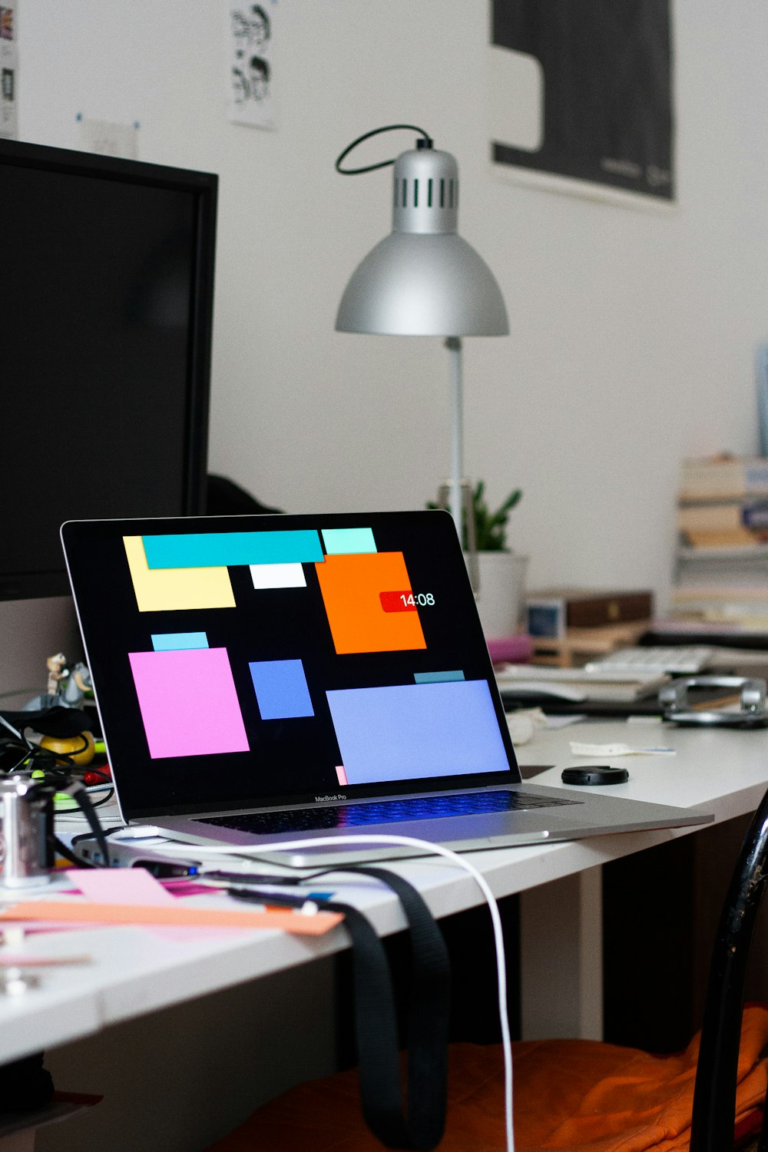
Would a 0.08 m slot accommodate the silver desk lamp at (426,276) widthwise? no
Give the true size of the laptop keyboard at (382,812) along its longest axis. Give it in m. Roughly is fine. Best guess, 0.3 m.
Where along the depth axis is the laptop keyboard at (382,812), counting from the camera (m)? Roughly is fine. Roughly 1.5 m.
